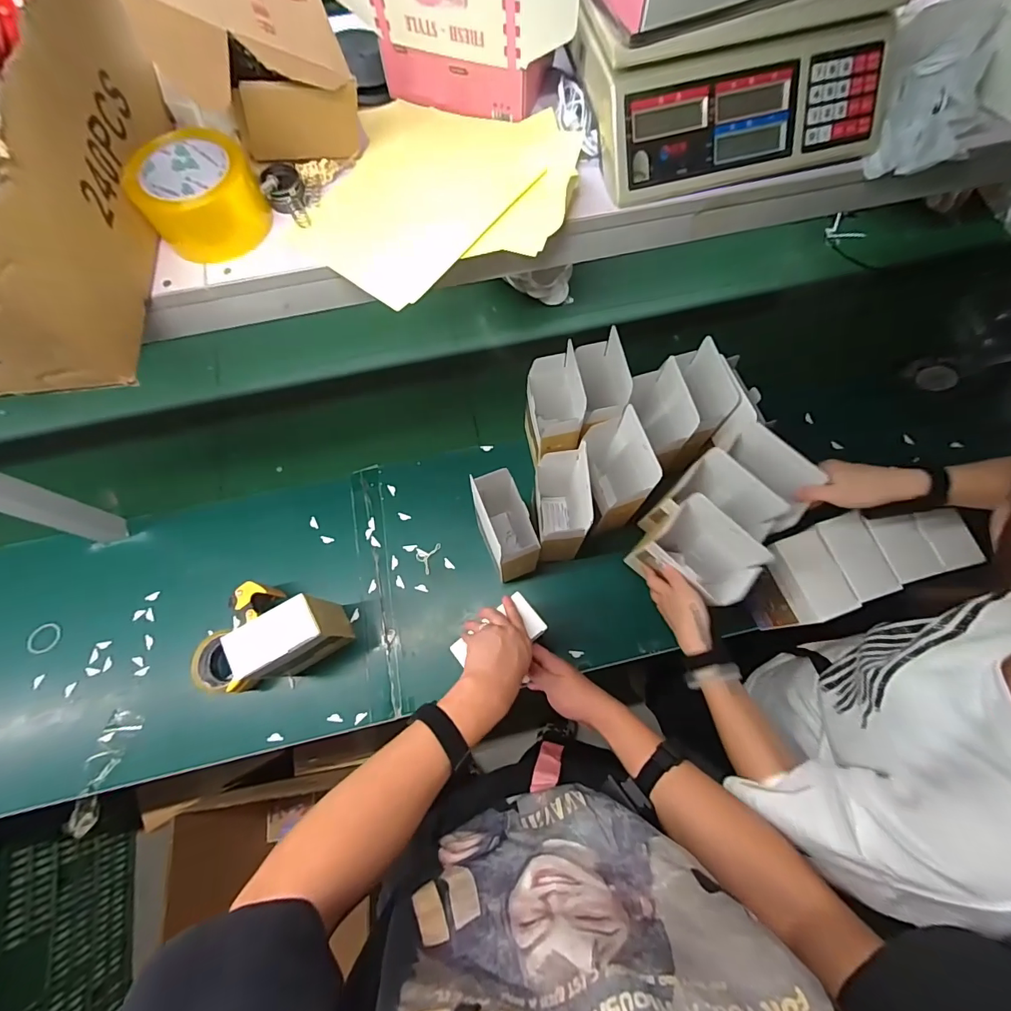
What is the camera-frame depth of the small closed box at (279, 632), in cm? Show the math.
Opposite edges: (230, 674), (344, 609)
Actual span across the view ≈ 20.1 cm
Span in pixels = sqrt((344 - 230)^2 + (674 - 609)^2) = 131 px
Focal length ≈ 460 px
Depth = focal length * actual span / span in pixels = 460 * 20.1 / 131 = 70.6 cm
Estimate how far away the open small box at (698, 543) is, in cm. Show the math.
Opposite edges: (645, 517), (749, 590)
Actual span across the view ≈ 18.5 cm
Span in pixels = sqrt((749 - 645)^2 + (590 - 517)^2) = 127 px
Depth = focal length * actual span / span in pixels = 460 * 18.5 / 127 = 67.0 cm
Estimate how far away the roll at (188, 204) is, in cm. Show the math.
Opposite edges: (167, 132), (231, 261)
Actual span across the view ≈ 13.9 cm
Span in pixels = sqrt((231 - 167)^2 + (261 - 132)^2) = 144 px
Depth = focal length * actual span / span in pixels = 460 * 13.9 / 144 = 44.4 cm
